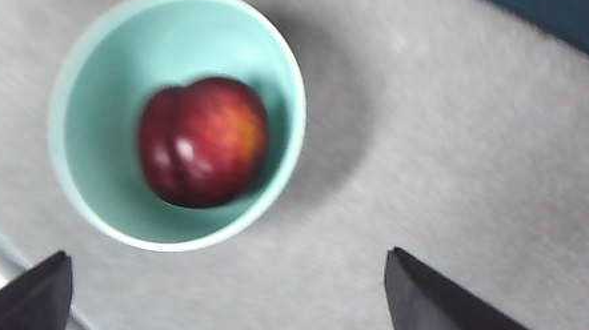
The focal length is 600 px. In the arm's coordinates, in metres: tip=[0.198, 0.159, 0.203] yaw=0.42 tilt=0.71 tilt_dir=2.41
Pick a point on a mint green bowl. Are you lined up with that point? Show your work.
Mint green bowl: at (169, 35)
Going straight down, the gripper lands at: (348, 281)
Offset right in the picture ≈ -0.083 m
Offset up in the picture ≈ 0.125 m
Picture right, in the arm's axes = (cos(yaw), sin(yaw)) = (cos(0.42), sin(0.42)) = (0.913, 0.408)
Picture up, in the arm's axes = (-sin(yaw), cos(yaw)) = (-0.408, 0.913)
Move = offset right × picture right + offset up × picture up = -0.083 × (0.913, 0.408) + 0.125 × (-0.408, 0.913) = (-0.127, 0.080) m
Goal = tip + move = (0.198, 0.159) + (-0.127, 0.080) = (0.071, 0.239) m
Length of the move = √((-0.127)² + 0.080²) = 0.150 m
Lined up (within 0.02 m)? 0.150 ≥ 0.02, so no
